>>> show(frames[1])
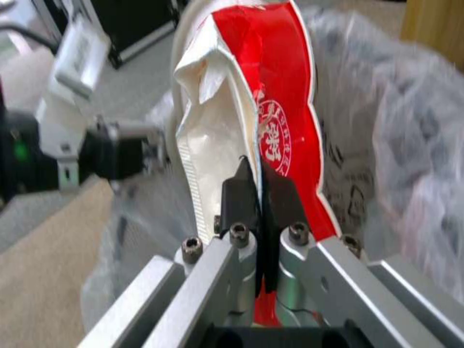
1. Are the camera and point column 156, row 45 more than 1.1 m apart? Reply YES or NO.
YES
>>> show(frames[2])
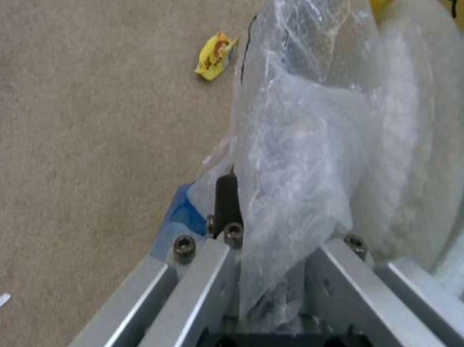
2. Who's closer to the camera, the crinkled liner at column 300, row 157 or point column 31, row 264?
The crinkled liner at column 300, row 157
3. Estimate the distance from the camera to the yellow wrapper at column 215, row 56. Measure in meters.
Around 0.47 m
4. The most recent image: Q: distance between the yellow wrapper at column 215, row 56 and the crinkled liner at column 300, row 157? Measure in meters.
Around 0.41 m
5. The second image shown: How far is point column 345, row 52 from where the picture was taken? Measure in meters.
Around 0.12 m
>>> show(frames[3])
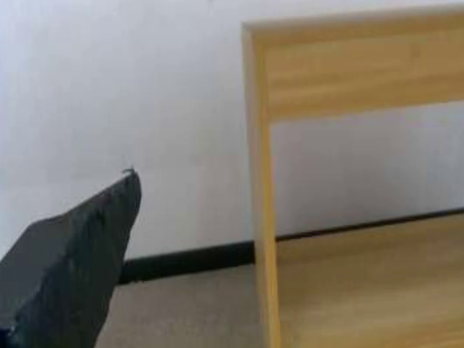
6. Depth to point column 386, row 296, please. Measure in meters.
Around 0.77 m
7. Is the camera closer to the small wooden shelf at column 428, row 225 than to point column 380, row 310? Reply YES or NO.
NO
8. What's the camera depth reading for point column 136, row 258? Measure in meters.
Around 1.13 m
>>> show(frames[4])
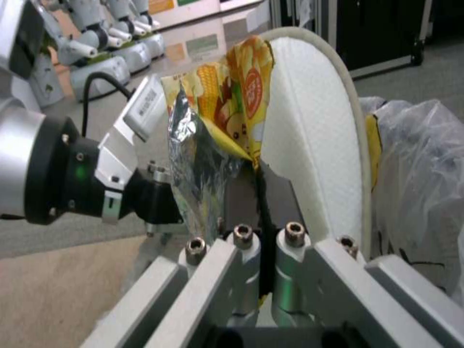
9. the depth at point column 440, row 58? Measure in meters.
Around 1.22 m
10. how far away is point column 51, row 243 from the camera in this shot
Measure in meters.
Around 0.77 m
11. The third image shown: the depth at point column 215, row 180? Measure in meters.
Around 1.10 m
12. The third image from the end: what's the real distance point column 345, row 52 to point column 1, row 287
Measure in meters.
Around 0.41 m
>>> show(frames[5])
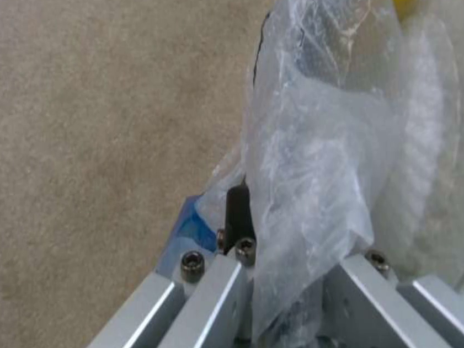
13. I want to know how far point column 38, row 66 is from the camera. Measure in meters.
Around 0.38 m
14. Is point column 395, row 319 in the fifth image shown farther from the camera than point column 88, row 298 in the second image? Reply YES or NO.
NO
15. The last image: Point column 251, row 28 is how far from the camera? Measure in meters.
Around 0.47 m
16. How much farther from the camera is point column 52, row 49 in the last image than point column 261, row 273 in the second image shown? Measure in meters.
0.30 m
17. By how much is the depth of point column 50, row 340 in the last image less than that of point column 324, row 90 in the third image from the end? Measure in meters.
0.29 m
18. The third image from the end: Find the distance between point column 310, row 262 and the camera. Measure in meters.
Around 0.91 m
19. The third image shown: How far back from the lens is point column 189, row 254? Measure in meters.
Around 1.13 m
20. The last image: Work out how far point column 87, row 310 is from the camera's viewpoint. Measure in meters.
Around 0.30 m
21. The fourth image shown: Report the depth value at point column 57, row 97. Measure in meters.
Around 2.44 m
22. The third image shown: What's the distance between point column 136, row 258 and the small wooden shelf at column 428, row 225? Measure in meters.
Around 0.74 m
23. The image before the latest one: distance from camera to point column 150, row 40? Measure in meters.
Around 3.28 m
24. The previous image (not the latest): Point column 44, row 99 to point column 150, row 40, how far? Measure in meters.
Around 1.46 m
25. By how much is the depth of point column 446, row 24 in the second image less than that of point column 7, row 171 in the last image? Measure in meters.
0.20 m
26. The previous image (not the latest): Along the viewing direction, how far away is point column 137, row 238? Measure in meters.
Around 0.72 m
